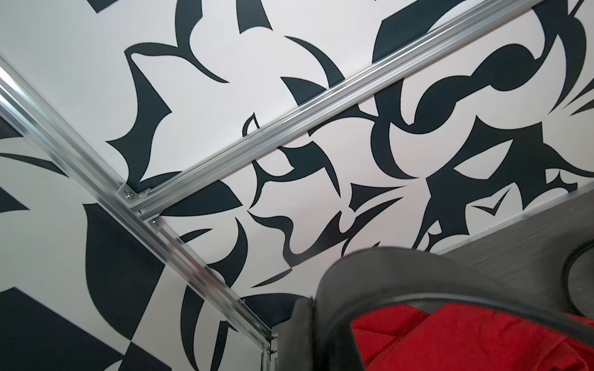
1. Depth order question: does pixel (15, 107) come after pixel (136, 234) going away from the camera?
No
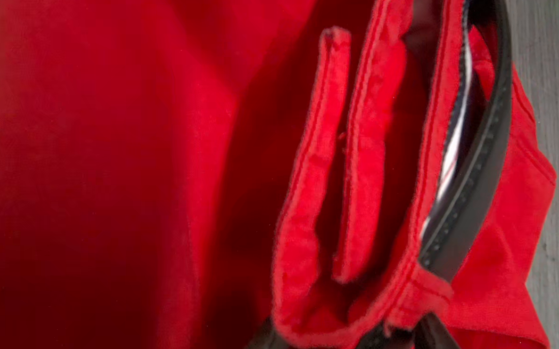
2. Depth order question: does pixel (520, 74) come after pixel (426, 206) going away from the camera?
Yes
